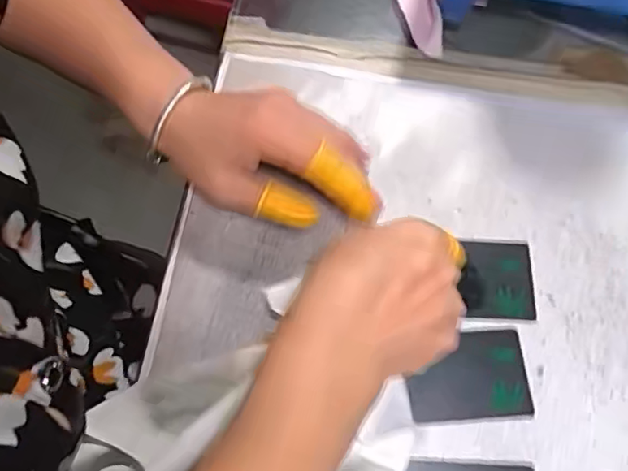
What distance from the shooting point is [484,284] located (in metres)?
0.33

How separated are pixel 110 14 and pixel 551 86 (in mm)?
296

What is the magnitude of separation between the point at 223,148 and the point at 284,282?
0.281 ft

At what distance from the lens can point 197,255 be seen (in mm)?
327

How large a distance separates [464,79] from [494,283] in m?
0.15

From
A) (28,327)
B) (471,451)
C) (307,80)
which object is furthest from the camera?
(307,80)

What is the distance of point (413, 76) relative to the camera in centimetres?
38.5

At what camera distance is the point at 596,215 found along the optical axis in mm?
348

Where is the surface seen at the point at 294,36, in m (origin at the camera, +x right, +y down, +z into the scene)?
(-0.014, -0.141, 0.392)

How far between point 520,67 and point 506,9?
0.06 meters

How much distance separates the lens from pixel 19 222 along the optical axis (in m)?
0.21

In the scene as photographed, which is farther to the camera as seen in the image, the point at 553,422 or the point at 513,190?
the point at 513,190

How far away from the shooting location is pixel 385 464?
0.26 metres

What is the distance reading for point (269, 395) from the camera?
0.709 ft

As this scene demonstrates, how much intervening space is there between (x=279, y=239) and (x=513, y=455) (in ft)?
0.58

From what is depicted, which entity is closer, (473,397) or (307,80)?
(473,397)

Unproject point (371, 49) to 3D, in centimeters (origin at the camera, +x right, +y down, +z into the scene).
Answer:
(4.1, -13.2, 39.3)

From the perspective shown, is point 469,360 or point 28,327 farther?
point 469,360

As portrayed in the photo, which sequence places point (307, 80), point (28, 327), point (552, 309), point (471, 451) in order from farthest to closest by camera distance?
point (307, 80) → point (552, 309) → point (471, 451) → point (28, 327)

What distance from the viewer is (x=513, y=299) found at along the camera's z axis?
32.9 centimetres

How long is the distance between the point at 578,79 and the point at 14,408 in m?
0.39

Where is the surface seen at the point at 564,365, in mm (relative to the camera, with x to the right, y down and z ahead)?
(140, 74, 315)

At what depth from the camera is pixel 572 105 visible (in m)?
0.38
